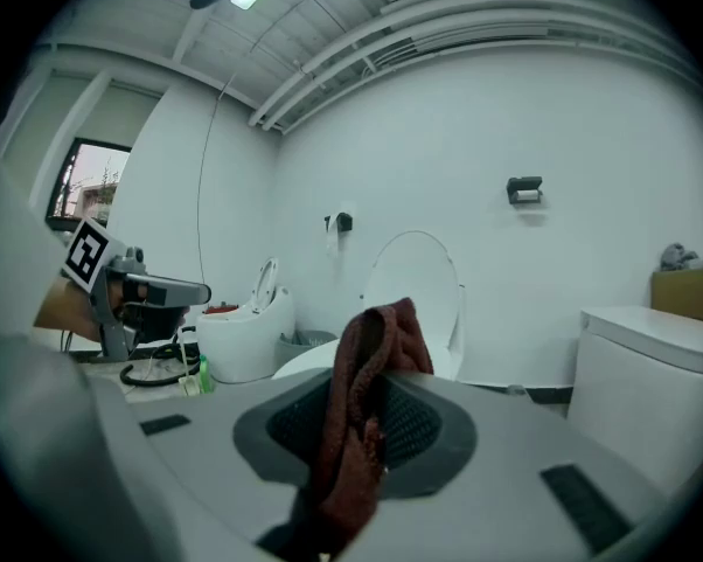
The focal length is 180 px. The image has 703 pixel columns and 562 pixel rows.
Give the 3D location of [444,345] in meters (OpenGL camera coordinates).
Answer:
(0.280, -0.195, -0.481)

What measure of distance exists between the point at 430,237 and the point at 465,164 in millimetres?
627

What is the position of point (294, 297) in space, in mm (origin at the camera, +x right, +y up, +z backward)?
(-517, -150, -1566)

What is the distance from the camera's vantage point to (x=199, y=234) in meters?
1.31

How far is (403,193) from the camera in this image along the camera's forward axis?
39.78 inches

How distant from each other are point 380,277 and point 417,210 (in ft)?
1.79

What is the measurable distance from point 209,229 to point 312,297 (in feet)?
3.97

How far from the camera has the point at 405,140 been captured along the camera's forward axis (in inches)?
38.98

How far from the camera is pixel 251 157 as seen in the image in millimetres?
1658

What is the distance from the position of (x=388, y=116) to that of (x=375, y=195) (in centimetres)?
71.7

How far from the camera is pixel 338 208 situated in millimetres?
1305

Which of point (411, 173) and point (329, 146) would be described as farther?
point (329, 146)

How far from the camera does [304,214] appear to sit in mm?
1536

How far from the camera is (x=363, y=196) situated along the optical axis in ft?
3.85

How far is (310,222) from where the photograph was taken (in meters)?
1.48

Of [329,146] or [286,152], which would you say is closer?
[329,146]

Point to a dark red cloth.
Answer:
[366,391]

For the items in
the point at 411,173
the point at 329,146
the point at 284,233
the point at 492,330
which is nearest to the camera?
the point at 492,330
